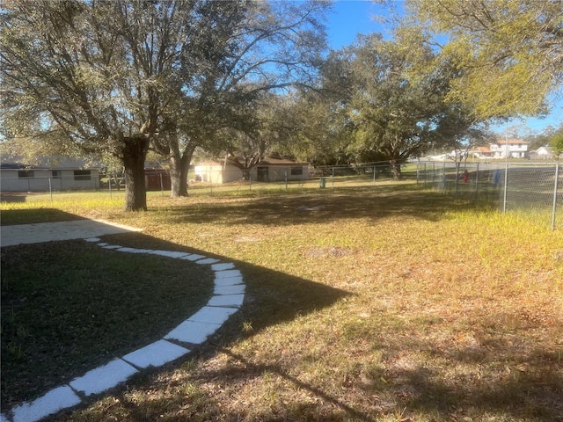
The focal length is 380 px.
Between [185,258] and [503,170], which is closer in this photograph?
[185,258]

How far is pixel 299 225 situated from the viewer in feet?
30.3

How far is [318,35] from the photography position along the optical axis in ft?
40.5

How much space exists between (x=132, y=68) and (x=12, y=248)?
4622 mm

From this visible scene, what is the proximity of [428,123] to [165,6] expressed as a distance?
77.3ft

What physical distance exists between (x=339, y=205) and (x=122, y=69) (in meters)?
8.33

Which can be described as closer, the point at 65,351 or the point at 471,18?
the point at 65,351

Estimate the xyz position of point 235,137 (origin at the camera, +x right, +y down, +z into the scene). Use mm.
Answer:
(-1864, -2965, 15281)

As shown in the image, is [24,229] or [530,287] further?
[24,229]

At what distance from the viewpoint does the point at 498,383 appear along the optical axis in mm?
2469

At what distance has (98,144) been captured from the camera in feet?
30.8

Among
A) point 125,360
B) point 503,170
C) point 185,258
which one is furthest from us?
point 503,170

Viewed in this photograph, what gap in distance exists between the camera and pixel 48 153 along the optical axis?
12648mm

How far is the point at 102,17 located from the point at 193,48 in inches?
79.1

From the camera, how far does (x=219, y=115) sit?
9.35m

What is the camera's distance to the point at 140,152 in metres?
11.3

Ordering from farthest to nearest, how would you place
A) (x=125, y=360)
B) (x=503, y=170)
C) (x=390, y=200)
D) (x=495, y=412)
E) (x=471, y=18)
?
(x=390, y=200), (x=503, y=170), (x=471, y=18), (x=125, y=360), (x=495, y=412)

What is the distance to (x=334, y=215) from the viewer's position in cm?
1090

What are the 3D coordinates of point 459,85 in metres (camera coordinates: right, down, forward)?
(4.38, -3.08, 9.31)

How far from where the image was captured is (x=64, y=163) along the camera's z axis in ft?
104

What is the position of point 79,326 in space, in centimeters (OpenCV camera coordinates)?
(-184, 106, 345)

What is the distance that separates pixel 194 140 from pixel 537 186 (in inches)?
342

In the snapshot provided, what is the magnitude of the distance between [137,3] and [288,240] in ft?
20.3
